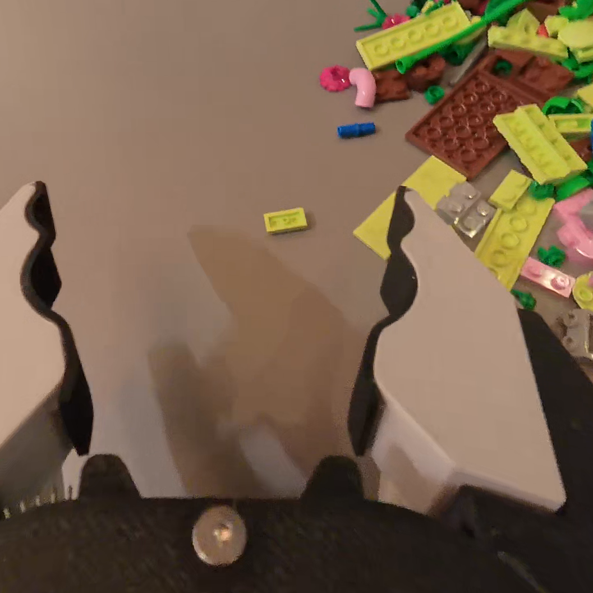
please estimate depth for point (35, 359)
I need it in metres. ~0.072 metres
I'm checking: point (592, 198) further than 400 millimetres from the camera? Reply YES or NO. NO
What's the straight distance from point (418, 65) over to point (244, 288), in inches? ~4.9 inches
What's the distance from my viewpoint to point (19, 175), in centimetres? ~18.9 centimetres
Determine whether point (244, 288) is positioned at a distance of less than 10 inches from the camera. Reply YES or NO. YES
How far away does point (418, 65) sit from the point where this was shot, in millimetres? ~196 millimetres
